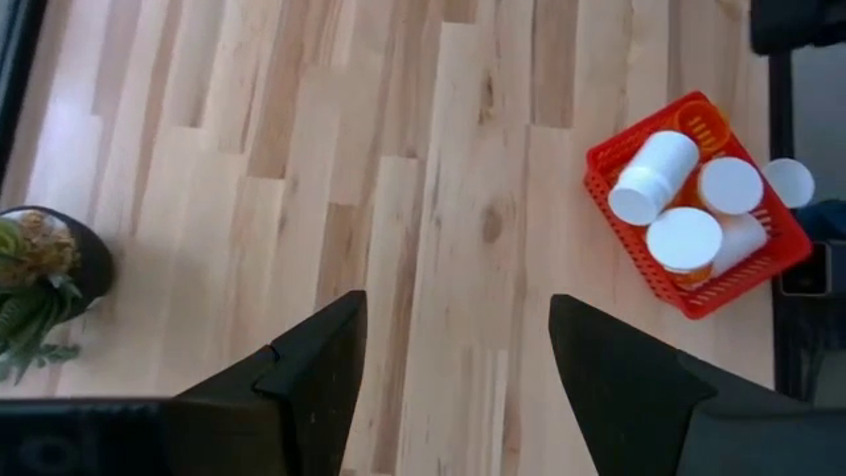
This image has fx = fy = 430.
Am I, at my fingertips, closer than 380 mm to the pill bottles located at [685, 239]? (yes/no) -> yes
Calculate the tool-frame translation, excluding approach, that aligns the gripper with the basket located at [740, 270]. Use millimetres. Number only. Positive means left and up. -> [-240, -81]
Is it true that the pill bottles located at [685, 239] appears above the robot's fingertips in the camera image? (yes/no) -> yes
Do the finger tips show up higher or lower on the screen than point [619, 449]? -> higher
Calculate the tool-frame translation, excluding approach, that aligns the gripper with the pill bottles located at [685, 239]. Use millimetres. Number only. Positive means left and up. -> [-169, -43]
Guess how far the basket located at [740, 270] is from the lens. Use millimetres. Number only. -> 338
